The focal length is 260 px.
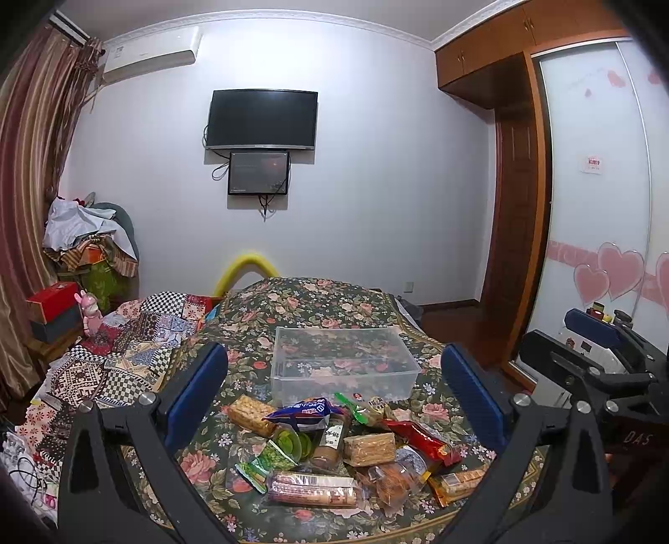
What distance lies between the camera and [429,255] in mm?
2089

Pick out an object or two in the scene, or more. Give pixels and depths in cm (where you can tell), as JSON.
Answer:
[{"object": "wardrobe", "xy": [514, 201], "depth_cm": 177.8}, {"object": "floral bedspread", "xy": [317, 306], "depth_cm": 89.5}, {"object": "patchwork quilt", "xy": [137, 335], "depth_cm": 78.9}, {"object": "red packet", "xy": [422, 440], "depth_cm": 27.5}, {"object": "empty clear plastic box", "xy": [345, 368]}, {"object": "blue packet", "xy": [305, 411], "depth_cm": 30.4}]

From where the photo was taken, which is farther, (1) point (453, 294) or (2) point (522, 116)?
(1) point (453, 294)

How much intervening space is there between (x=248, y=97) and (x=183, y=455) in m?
1.809

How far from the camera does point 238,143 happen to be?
4.645ft

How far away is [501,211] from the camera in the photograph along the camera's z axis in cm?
194.9

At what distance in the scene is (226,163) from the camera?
149.4cm

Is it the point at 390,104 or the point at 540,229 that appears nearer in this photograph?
the point at 540,229

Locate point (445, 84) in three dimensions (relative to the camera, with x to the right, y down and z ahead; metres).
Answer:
(0.916, -1.545, 1.581)

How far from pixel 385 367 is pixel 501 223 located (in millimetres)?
2112

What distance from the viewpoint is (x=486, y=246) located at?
2.180 meters

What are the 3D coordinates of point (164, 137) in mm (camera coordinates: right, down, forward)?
(-1177, -920, 1307)

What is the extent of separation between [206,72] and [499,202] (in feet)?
8.679

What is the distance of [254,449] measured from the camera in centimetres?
29.2

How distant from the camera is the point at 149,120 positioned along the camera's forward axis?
48.28 inches

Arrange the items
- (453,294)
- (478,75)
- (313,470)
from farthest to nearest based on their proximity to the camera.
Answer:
(453,294) > (478,75) > (313,470)

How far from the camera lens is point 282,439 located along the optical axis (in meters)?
0.296

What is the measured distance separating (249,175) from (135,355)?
1.235m
